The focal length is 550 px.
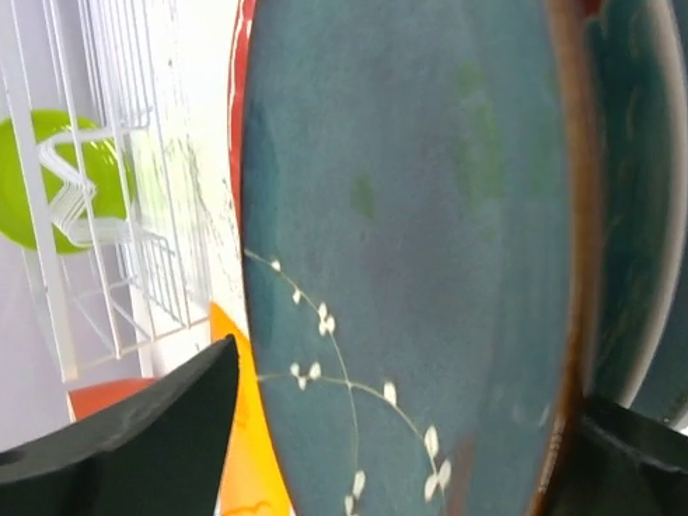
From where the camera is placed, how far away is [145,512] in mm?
87

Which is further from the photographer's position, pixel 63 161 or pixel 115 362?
pixel 115 362

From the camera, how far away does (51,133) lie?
587mm

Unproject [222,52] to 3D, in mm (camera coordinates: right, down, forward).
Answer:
(-77, -130, 353)

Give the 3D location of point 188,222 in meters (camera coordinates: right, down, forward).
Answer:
(-0.132, -0.030, 0.474)

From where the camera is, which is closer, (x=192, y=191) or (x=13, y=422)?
(x=192, y=191)

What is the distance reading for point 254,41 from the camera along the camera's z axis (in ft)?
0.721

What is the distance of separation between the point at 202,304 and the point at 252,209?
260 mm

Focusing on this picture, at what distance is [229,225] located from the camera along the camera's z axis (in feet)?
1.287

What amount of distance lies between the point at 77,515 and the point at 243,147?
7.64 inches

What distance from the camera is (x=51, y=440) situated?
85 mm

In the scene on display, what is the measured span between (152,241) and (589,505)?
0.571 metres

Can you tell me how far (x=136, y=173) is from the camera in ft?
1.983

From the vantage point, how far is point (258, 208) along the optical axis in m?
0.242

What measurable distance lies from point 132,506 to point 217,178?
0.332 m

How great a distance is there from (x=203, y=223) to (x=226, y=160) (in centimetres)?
8.3

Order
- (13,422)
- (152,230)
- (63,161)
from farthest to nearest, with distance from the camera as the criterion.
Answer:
(13,422), (152,230), (63,161)

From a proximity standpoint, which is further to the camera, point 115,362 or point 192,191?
point 115,362

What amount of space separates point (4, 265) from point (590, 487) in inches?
31.63

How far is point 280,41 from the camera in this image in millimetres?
209

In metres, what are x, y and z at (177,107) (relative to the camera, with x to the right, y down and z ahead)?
(-0.134, -0.121, 0.450)

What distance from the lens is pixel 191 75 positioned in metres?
0.408

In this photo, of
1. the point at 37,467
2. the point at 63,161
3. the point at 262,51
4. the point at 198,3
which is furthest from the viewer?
the point at 63,161
